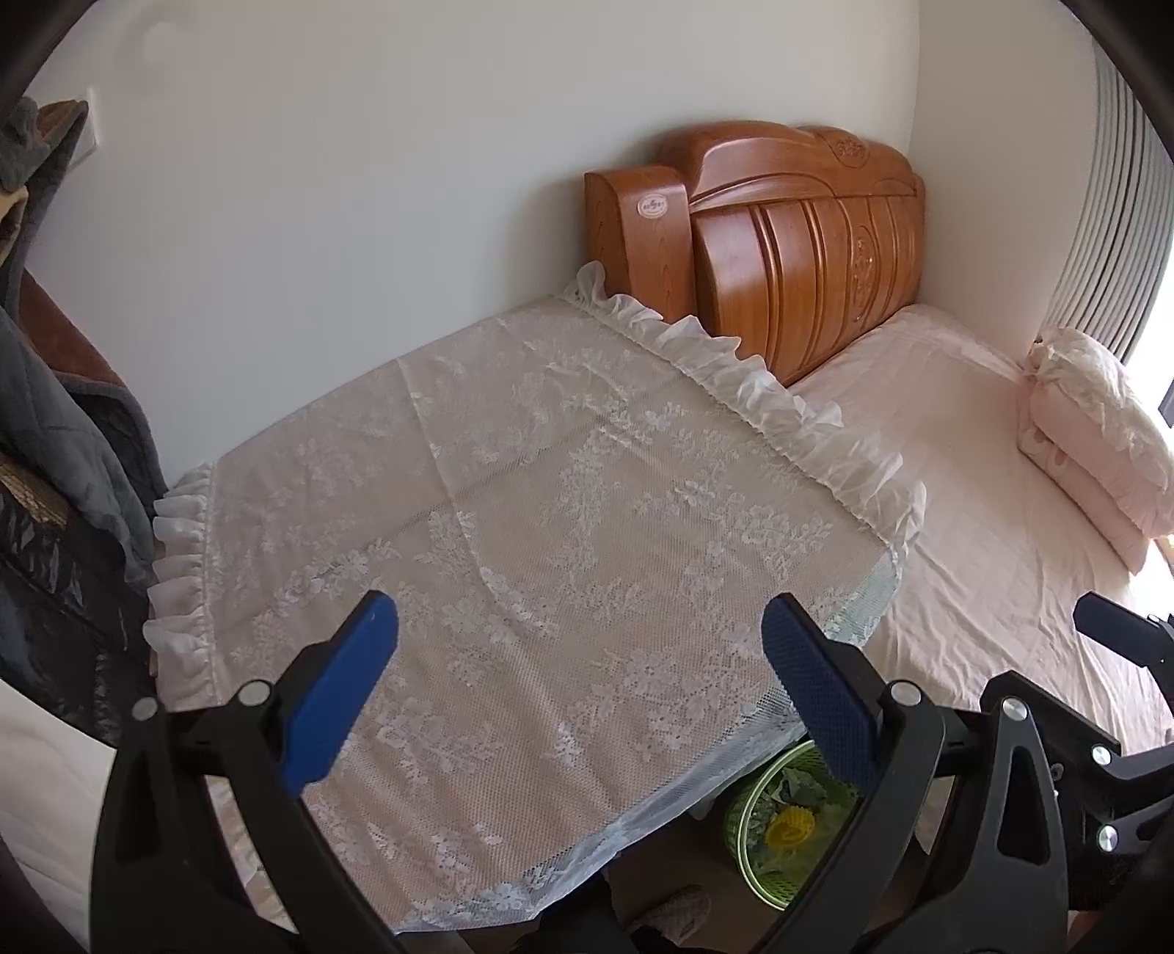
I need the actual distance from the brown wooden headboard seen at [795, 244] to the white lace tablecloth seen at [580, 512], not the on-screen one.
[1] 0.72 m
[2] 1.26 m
[1] 0.72 m
